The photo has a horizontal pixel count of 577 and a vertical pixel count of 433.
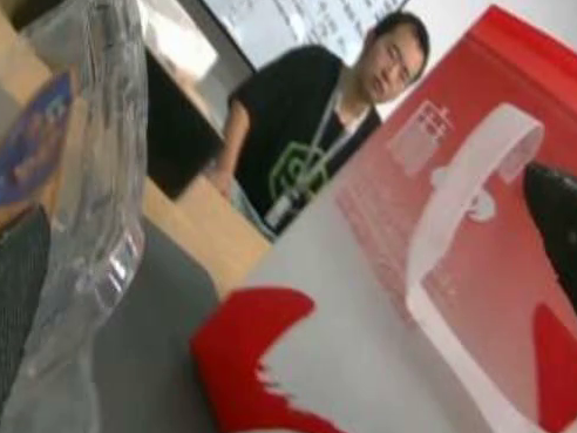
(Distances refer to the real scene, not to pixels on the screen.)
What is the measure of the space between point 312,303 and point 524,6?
132.24 inches

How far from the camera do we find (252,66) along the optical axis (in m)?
2.85

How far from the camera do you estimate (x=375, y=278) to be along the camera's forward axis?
362mm

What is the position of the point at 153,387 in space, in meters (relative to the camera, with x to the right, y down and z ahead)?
(-0.086, 0.081, 0.362)

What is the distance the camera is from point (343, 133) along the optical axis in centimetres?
205.0

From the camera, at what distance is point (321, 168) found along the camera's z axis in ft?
6.65

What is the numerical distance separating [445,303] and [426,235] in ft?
0.11

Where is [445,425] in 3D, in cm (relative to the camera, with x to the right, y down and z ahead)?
(8.1, 8.1, 31.5)

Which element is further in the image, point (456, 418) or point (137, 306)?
point (137, 306)

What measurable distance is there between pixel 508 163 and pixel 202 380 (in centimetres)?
23.5

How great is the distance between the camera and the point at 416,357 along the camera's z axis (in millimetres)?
333

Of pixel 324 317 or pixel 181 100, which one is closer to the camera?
pixel 324 317

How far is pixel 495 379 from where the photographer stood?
0.999ft

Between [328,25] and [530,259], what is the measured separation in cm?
270.8

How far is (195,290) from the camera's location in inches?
20.49

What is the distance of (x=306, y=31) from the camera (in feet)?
9.44

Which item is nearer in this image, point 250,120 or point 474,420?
point 474,420

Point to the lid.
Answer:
(101,100)
